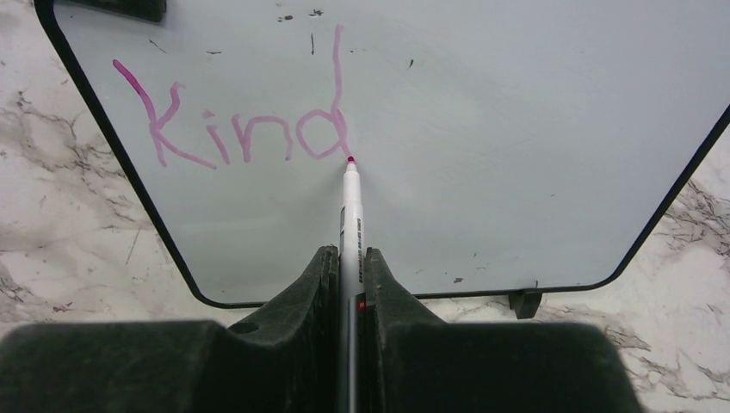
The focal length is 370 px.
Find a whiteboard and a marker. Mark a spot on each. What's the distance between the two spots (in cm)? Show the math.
Whiteboard: pixel (521, 114), depth ≈ 17.4 cm
Marker: pixel (350, 214), depth ≈ 15.6 cm
Difference across the image ≈ 9.2 cm
Depth difference = 17.4 − 15.6 = 1.8 cm
Distance = √(difference across the image² + depth difference²) = √(9.2² + 1.8²) = 9.4 cm
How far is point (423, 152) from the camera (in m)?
0.188
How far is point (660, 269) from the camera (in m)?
0.307
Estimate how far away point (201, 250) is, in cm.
22.9
